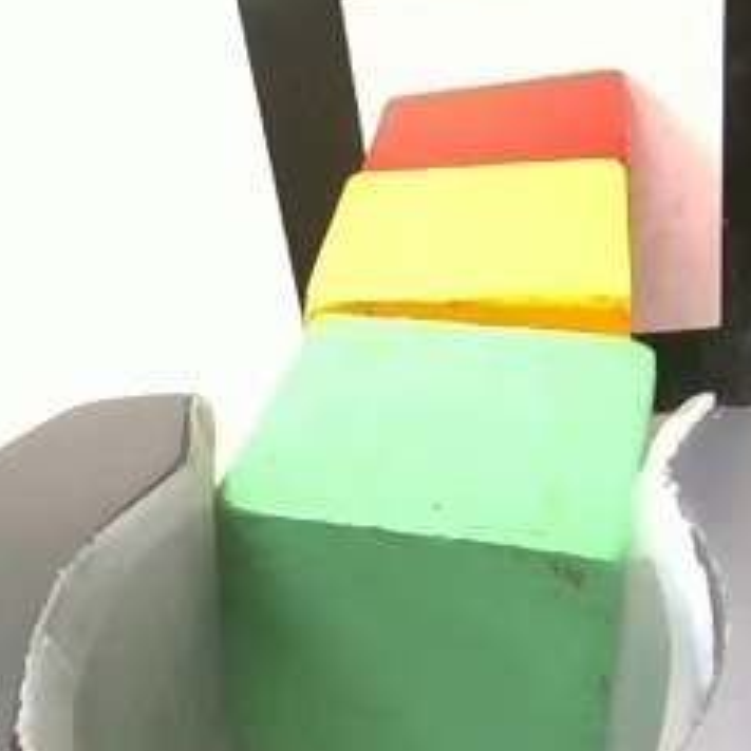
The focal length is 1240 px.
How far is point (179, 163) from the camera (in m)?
0.237
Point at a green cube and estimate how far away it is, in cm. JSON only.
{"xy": [448, 641], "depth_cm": 11.0}
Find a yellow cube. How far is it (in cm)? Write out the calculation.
Position in the image: (524, 245)
Edge pixels: (324, 247), (629, 247)
Size in pixels = 629 − 324 = 305 px
Physical size ≈ 4.0 cm
Distance from the camera = focal length × physical size / size in pixels = 1240 × 4.0 / 305 = 16.3 cm
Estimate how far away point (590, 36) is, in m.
0.206
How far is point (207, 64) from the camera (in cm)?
22.4
